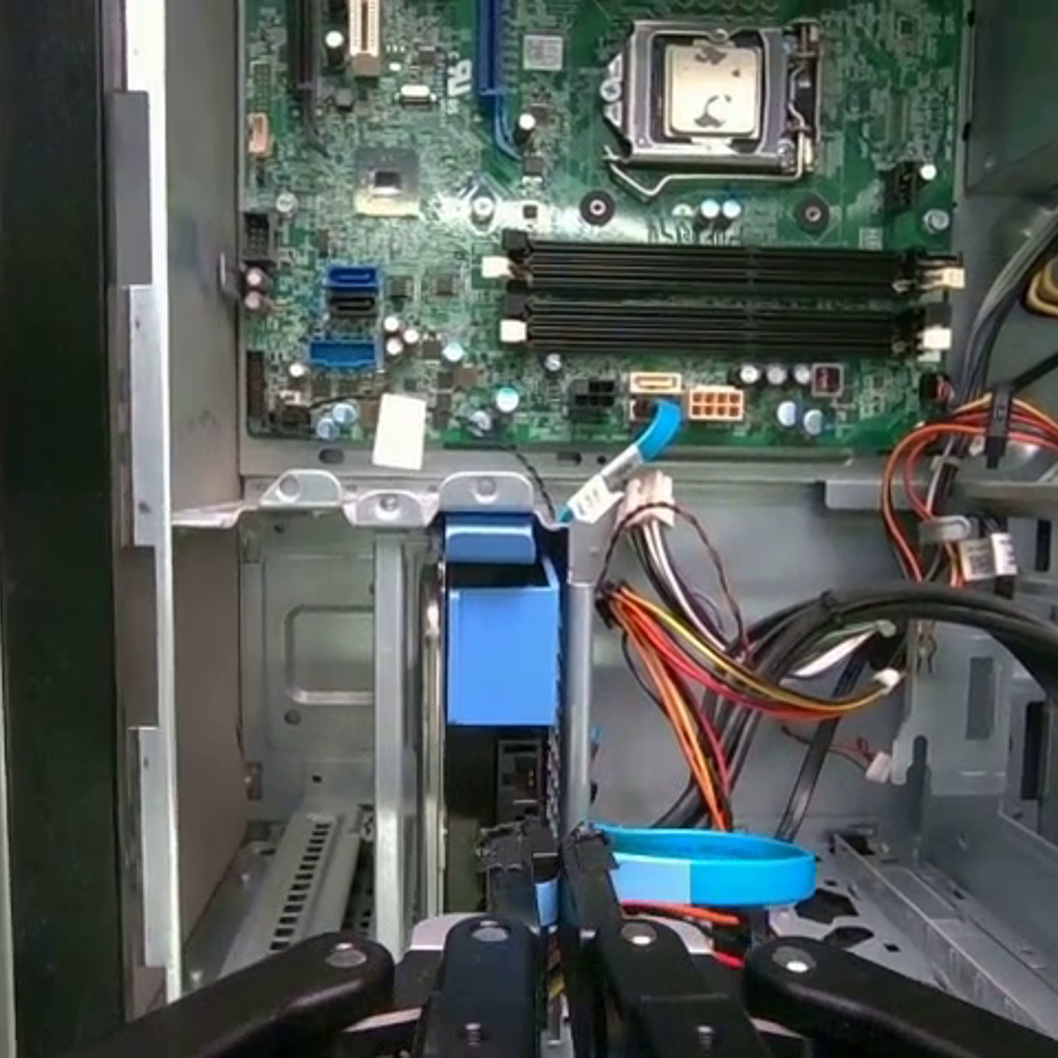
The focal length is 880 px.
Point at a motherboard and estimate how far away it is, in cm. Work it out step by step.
Pixel: (547, 219)
Opposite edges: (241, 225), (951, 225)
Size in pixels = 951 - 241 = 710 px
Real size ~ 24.6 cm
Depth = focal length * real size / size in pixels = 880 * 24.6 / 710 = 30.5 cm
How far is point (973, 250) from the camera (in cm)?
31.7
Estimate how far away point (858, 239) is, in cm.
30.5
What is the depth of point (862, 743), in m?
0.333
